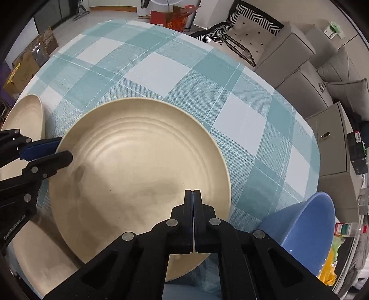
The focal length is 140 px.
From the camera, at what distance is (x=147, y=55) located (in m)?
0.181

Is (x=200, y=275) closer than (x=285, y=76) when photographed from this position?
Yes

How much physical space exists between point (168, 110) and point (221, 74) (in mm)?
134

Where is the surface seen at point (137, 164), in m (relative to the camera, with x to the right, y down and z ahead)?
(-0.057, 0.005, 0.143)

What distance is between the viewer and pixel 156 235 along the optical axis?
0.065m

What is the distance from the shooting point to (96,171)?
131 millimetres

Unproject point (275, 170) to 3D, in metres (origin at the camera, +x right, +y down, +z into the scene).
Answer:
(0.130, 0.017, 0.193)

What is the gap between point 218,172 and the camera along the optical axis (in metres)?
0.143

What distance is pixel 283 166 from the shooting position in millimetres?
200

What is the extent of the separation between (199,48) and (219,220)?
0.915 feet

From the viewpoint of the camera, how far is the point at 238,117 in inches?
7.63

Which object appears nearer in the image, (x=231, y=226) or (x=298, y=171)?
(x=231, y=226)

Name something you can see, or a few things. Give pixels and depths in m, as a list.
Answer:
- blue bowl (302, 226): 0.149 m

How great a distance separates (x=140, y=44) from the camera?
0.183 m

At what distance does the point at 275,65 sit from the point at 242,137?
2.725 ft

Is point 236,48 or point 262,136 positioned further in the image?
point 236,48

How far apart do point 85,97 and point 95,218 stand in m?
0.162

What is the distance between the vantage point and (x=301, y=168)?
21.3cm
